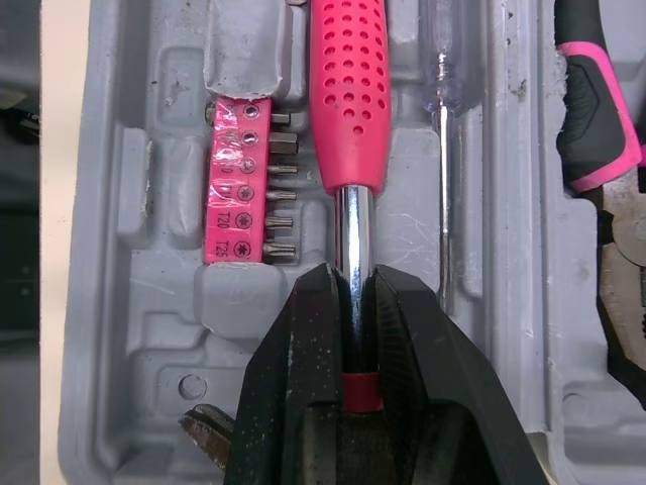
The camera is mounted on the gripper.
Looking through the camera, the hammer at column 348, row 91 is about 10 centimeters away.
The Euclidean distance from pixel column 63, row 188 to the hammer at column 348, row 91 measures 9 centimeters.
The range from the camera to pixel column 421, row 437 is 6 centimeters.
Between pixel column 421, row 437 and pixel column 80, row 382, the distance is 9 centimeters.
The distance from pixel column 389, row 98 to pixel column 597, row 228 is 7 centimeters.
